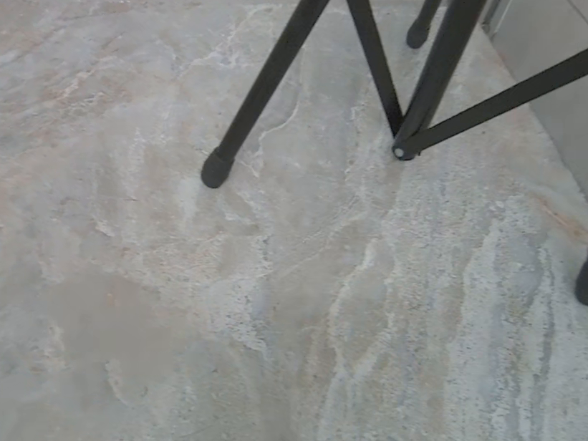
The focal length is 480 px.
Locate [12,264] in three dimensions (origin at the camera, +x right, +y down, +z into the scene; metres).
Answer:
(-0.172, 0.025, 0.281)

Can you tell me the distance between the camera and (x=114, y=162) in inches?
13.28

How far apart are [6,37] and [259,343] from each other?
34.0cm

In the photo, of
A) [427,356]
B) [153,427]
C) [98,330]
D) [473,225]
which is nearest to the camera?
[153,427]

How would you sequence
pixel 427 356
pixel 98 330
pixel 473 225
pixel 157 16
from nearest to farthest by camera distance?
pixel 98 330 → pixel 427 356 → pixel 473 225 → pixel 157 16

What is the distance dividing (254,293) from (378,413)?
9.3 cm

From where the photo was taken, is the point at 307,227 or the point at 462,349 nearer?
the point at 462,349

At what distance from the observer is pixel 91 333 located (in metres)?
0.265

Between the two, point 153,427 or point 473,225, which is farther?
point 473,225

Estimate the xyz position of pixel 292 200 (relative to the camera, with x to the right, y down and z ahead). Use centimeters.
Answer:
(-0.3, -1.3, 33.9)

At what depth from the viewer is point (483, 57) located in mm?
472

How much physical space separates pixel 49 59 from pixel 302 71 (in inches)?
8.57

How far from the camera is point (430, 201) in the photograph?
358mm

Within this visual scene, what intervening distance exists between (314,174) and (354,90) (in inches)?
4.03

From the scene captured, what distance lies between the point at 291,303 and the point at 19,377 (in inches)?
6.06

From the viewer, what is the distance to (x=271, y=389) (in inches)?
10.35

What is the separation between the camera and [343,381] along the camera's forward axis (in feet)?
0.892

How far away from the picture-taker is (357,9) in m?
0.265

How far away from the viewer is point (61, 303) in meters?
0.273

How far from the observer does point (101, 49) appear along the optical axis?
408 mm

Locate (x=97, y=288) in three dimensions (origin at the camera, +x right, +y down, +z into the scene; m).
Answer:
(-0.119, 0.038, 0.282)

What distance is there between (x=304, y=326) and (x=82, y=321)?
5.03 inches

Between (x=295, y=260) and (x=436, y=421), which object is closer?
(x=436, y=421)
